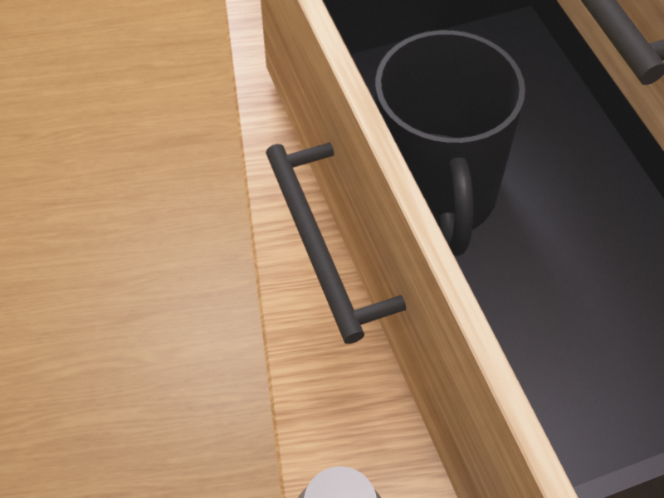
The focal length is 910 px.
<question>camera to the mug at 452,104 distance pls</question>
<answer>56.3 centimeters</answer>
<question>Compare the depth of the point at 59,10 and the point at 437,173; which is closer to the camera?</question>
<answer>The point at 437,173</answer>
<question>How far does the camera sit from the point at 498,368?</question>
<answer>36.6 centimeters</answer>
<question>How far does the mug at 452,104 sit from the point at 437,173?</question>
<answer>8.3 centimeters</answer>
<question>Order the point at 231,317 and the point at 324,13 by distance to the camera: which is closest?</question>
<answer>The point at 324,13</answer>
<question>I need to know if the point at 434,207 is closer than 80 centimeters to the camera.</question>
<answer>Yes</answer>
